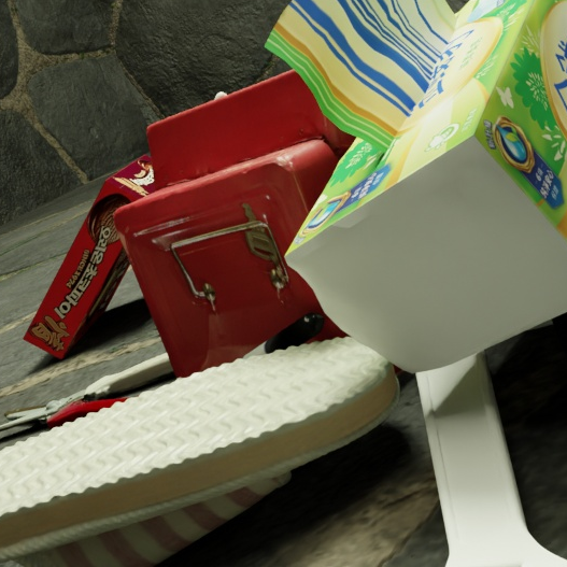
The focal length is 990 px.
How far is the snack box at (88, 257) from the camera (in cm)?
86.0
